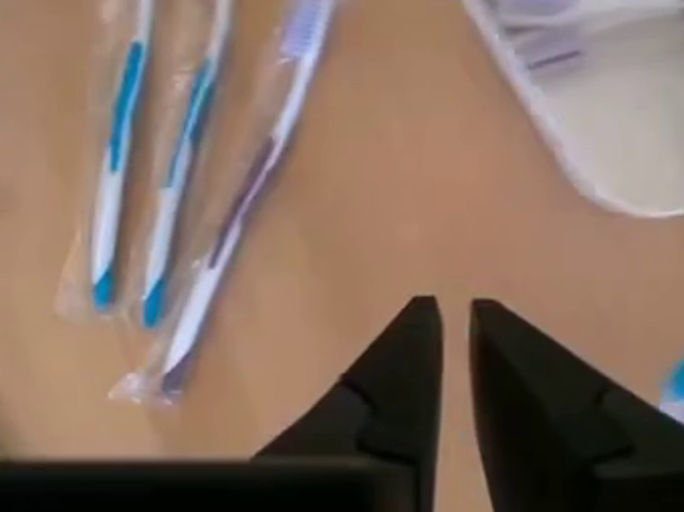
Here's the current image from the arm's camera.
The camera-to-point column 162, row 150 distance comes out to 30.0 cm.
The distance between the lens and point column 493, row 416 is 9.1 cm.
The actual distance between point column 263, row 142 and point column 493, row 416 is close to 21.4 cm.
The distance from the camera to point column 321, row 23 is 27.7 cm.
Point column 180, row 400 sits 29.4 cm from the camera.
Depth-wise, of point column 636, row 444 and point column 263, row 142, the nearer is point column 636, row 444.
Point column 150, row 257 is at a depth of 29.8 cm.
